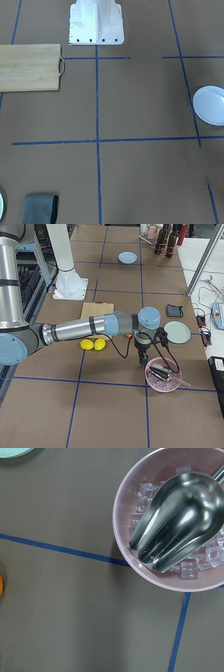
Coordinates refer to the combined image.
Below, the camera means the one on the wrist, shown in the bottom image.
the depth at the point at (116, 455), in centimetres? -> 39.4 centimetres
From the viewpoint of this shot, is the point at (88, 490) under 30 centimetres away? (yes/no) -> no
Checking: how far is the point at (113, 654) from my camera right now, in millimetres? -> 390 millimetres
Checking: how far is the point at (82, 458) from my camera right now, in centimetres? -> 40.2 centimetres
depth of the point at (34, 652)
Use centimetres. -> 40.8 centimetres
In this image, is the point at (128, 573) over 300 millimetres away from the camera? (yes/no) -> yes
